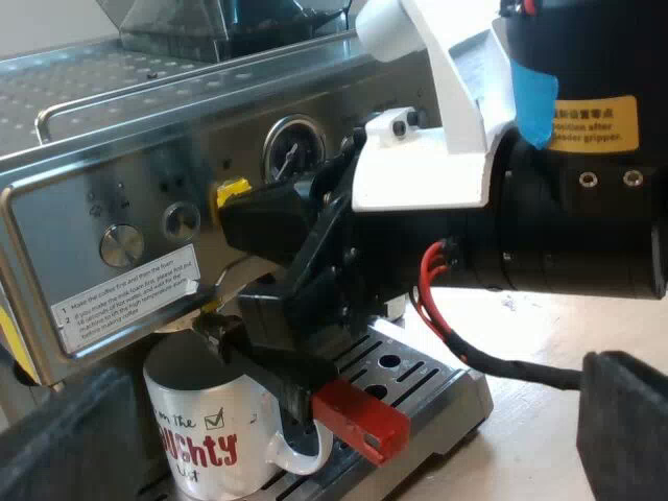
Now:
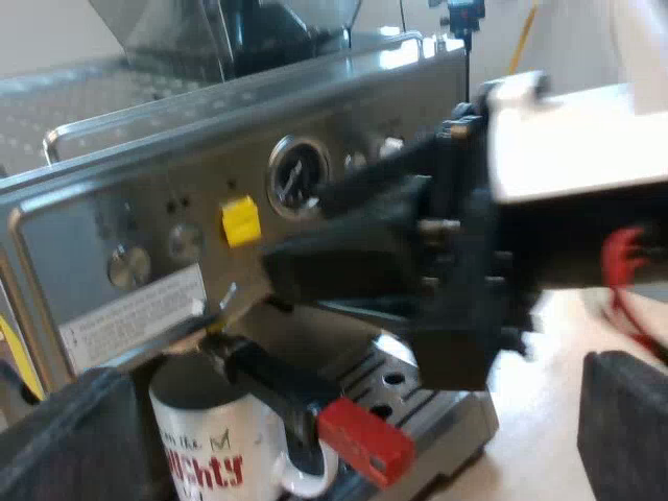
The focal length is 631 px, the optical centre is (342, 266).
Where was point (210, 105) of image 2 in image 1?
[204, 85]
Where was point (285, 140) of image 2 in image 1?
[280, 120]
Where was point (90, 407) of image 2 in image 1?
on the gripper
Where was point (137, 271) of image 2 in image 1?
[130, 251]
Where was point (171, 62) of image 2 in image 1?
[166, 42]
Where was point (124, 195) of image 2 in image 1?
[117, 174]
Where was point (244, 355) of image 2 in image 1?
[239, 336]
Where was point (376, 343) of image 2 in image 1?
[372, 327]
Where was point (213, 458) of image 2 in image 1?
[207, 437]
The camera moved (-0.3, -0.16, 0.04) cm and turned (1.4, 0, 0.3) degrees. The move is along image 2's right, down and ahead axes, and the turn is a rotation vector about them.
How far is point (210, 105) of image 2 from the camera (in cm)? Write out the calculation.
Same point in image 1: (204, 85)
Lens distortion: small
With the camera's turn undone = (204, 85) rotated by (-1.4, 0, -0.3) degrees = (204, 102)
Parallax in x = 204 - 210 = -6 px, too small to triangulate
Depth ≈ 31.2 cm
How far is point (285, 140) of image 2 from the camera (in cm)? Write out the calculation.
Same point in image 1: (280, 120)
Lens distortion: small
With the camera's turn undone = (280, 120) rotated by (-1.4, 0, -0.3) degrees = (280, 136)
Parallax in x = 280 - 285 = -5 px, too small to triangulate
Depth ≈ 33.3 cm
